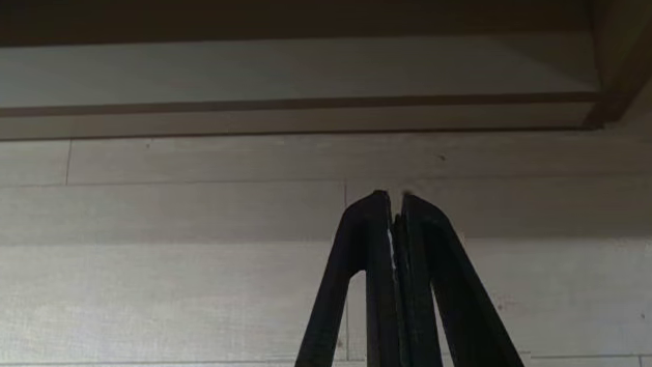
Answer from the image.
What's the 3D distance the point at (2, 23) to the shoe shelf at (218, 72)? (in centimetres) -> 24.4cm
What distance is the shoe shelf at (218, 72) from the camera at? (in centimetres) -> 70.3cm
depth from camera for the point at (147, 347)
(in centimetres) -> 66.5cm
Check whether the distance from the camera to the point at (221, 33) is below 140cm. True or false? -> true
